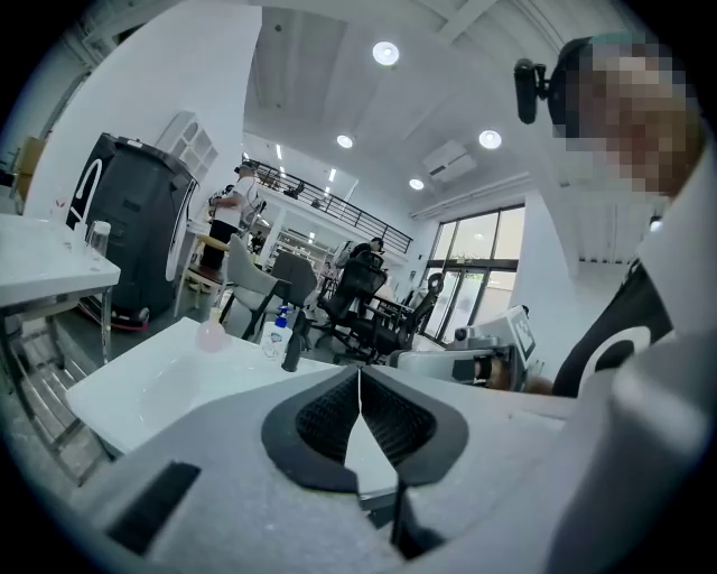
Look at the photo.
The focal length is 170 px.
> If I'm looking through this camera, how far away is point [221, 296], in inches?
40.6
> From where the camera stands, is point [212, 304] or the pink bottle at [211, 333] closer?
pink bottle at [211, 333]
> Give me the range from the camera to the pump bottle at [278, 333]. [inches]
15.9
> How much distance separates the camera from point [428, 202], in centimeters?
640.7
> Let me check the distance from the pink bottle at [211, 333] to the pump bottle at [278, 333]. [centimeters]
17.9
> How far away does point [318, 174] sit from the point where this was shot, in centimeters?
641.9
